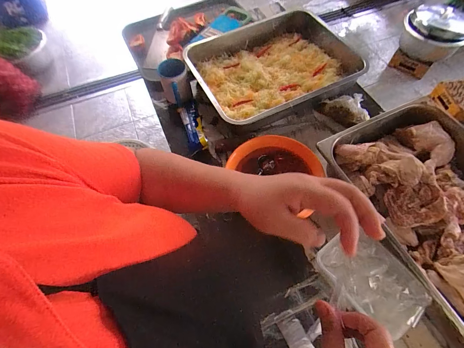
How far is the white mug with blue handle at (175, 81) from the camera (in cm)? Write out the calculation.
Endpoints: (168, 58), (182, 105)
Physical size ≈ 13.8 cm
Size in the image = √((182 − 168)² + (105 − 58)²) = 49 px
Focal length ≈ 250 px
Depth = focal length × physical size ÷ size in the image = 250 × 13.8 ÷ 49 = 70.4 cm
